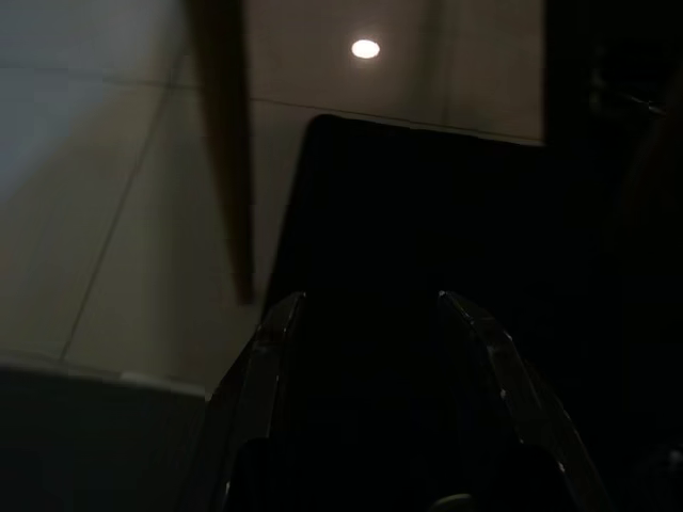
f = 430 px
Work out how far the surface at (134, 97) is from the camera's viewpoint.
Around 936 mm
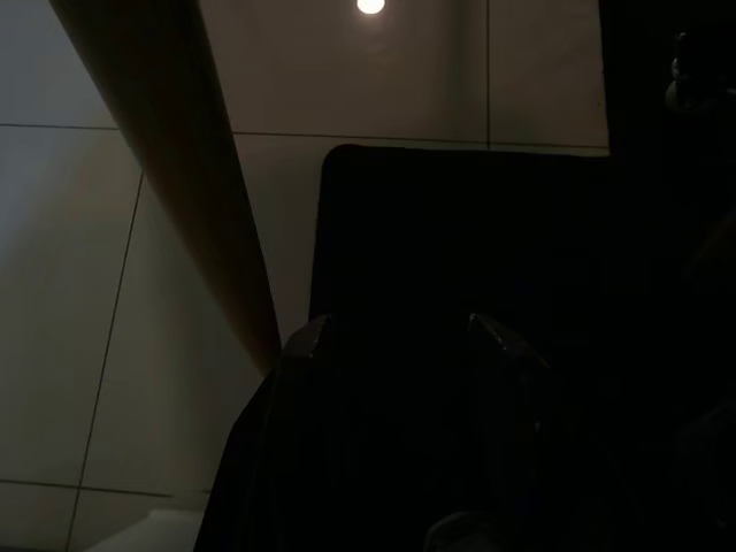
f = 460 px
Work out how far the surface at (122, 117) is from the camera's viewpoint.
Around 182 mm
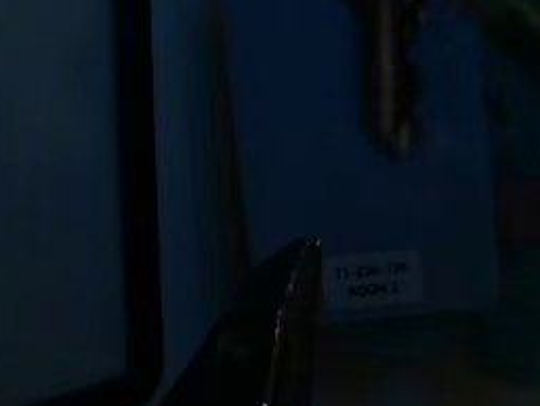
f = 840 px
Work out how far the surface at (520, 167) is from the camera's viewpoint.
Around 195 mm
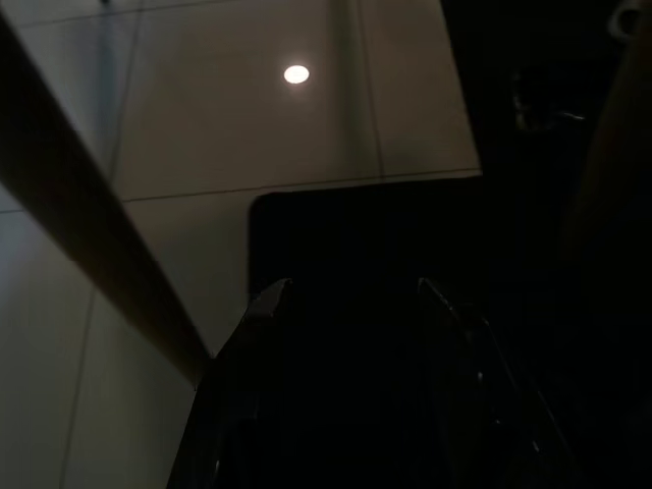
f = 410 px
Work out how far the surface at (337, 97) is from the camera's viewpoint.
Around 960 mm
